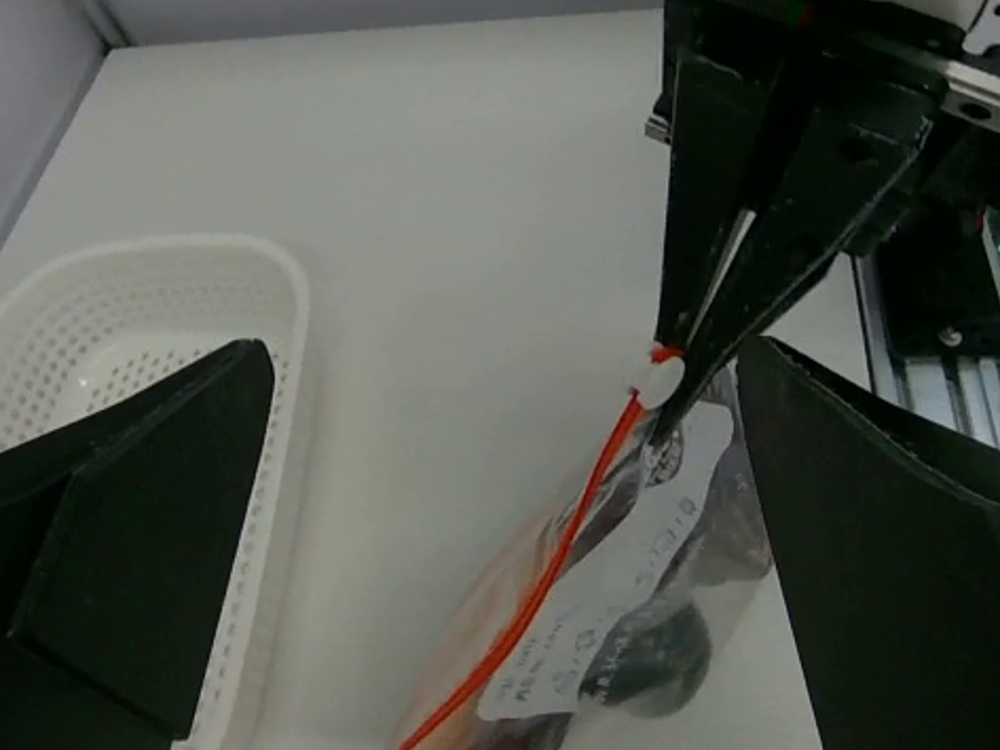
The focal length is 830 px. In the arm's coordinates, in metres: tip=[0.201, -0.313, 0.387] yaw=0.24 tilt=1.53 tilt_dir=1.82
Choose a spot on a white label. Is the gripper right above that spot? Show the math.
White label: pixel (618, 575)
Going straight down, the gripper lands at: (645, 709)
Gap right in the picture ~ 0.006 m (measured in the arm's xy plane; from this camera angle, the point appears left of the landing spot)
Gap up in the picture ~ 0.011 m
Picture right, in the arm's axes = (cos(yaw), sin(yaw)) = (cos(0.24), sin(0.24)) = (0.971, 0.238)
Picture up, in the arm's axes = (-sin(yaw), cos(yaw)) = (-0.238, 0.971)
Move = gap right * picture right + gap up * picture up = 0.006 * (0.971, 0.238) + 0.011 * (-0.238, 0.971) = (0.003, 0.012) m
New position = tip + move = (0.201, -0.313) + (0.003, 0.012) = (0.204, -0.301) m
Distance to move = sqrt(0.003**2 + 0.012**2) = 0.012 m
Lined up (within 0.02 m)? 0.012 < 0.02, so yes
